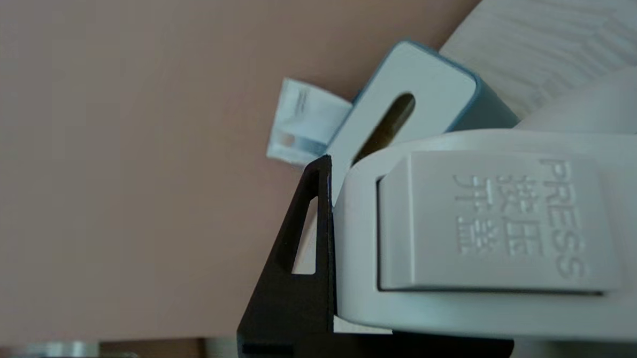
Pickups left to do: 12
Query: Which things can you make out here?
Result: I can see a white lid with a press button, a black gripper part, a pale box with a slot, a small white packet and some white material in the corner.
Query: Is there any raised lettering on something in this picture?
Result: Yes, the pale button has raised lettering on it.
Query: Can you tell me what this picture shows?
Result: A close view of a white lid with a button marked PRESS and Chinese characters, next to a black gripper part, with a pale blue-edged box with a slot and a small white packet on a plain brownish surface behind.
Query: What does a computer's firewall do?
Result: It filters network traffic.
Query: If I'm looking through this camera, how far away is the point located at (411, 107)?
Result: 31.3 cm
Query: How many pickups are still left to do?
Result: There are 12 pickups left to do.
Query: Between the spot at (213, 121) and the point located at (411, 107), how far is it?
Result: 21.0 cm
